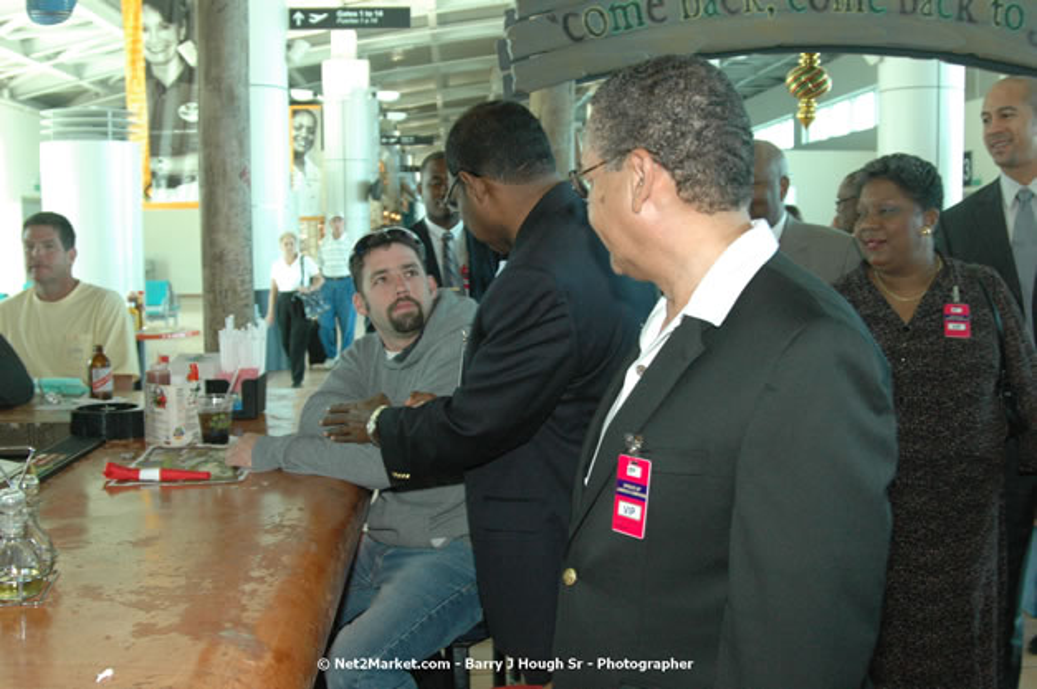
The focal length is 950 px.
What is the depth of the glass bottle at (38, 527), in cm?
148.8
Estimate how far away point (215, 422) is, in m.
2.66
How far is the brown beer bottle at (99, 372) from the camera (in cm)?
327.7
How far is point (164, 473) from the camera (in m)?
2.23
